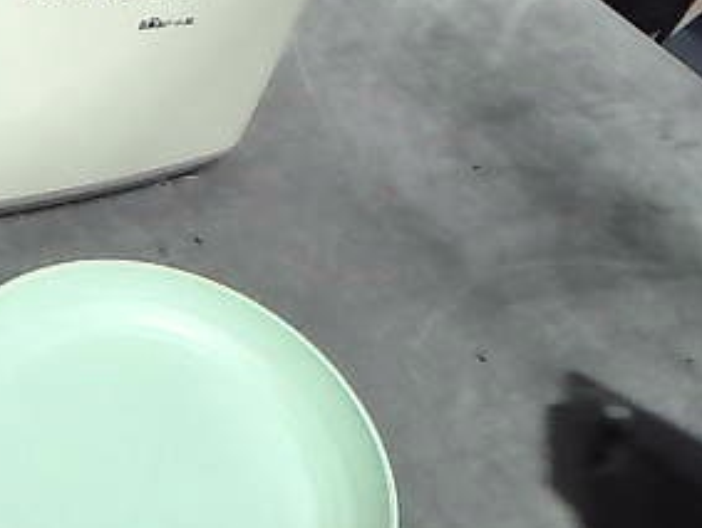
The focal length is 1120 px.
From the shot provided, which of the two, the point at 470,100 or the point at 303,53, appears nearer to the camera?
the point at 303,53

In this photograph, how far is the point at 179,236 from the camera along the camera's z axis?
0.583 meters

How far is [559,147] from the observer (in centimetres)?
83.3

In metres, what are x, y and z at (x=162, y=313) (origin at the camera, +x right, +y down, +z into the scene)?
(-0.088, 0.023, 0.521)

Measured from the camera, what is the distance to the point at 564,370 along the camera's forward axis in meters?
0.646

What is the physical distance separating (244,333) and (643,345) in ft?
0.913

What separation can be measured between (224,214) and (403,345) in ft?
0.390

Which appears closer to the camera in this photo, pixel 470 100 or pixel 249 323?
pixel 249 323

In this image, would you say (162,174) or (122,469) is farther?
(162,174)

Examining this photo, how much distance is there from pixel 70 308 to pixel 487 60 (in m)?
0.487

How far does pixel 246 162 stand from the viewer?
65.6 cm

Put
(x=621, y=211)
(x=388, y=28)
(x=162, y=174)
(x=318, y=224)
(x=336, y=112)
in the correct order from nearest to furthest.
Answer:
(x=162, y=174), (x=318, y=224), (x=336, y=112), (x=621, y=211), (x=388, y=28)

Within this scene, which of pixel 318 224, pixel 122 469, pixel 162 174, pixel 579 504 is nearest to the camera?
pixel 579 504

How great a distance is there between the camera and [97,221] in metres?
0.563

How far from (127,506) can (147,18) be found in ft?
0.677

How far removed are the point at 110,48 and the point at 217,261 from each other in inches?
5.71

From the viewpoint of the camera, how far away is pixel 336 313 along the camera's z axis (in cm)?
59.5

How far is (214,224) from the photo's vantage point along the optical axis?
0.604 m

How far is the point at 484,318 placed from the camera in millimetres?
648

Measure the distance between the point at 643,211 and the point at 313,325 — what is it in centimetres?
33.2

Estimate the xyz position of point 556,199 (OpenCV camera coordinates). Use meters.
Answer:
(0.137, -0.044, 0.777)

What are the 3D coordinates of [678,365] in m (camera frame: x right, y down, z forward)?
(0.190, 0.059, 0.698)

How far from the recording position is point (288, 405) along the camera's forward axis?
51.6 centimetres
